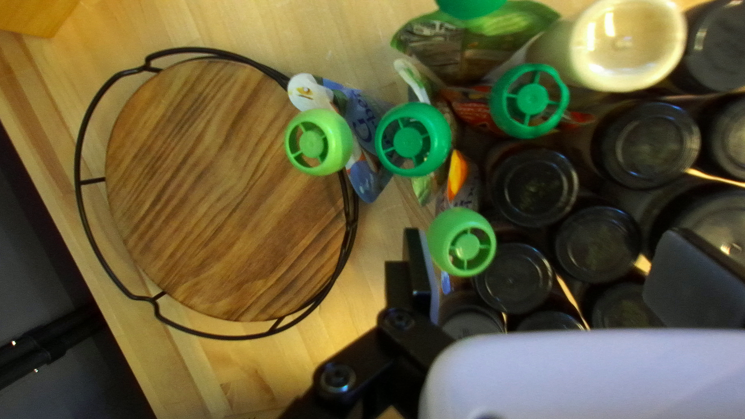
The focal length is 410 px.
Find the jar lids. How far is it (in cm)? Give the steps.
Position in the image: (536, 186)
Endpoints: (530, 149), (539, 227)
Size in the image = sqrt((539 - 530)^2 + (227 - 149)^2) = 79 px
Actual size ≈ 4.2 cm
Depth = focal length * actual size / size in the image = 410 * 4.2 / 79 = 21.8 cm
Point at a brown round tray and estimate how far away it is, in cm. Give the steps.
Position in the image: (225, 194)
Endpoints: (151, 76), (295, 312)
Size in the image = sqrt((295 - 151)^2 + (312 - 76)^2) = 276 px
Actual size ≈ 23.0 cm
Depth = focal length * actual size / size in the image = 410 * 23.0 / 276 = 34.2 cm
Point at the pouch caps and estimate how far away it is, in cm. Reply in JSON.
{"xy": [312, 143], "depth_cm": 19.0}
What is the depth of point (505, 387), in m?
0.071
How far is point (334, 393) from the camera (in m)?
0.091
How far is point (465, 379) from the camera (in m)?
0.073
